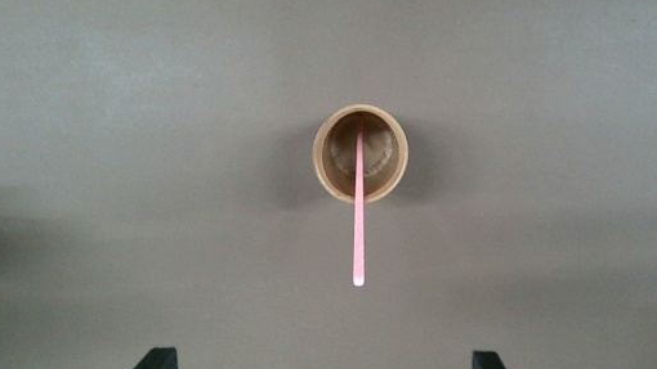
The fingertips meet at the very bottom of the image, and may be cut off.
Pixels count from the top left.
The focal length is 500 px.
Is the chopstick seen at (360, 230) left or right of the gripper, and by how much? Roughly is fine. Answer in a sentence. For the fingers to line up with the chopstick seen at (360, 230), the hand should shift 1 cm right.
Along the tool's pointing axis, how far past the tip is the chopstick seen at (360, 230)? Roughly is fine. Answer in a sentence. For the fingertips to be even with the chopstick seen at (360, 230), the arm must advance 23 cm.
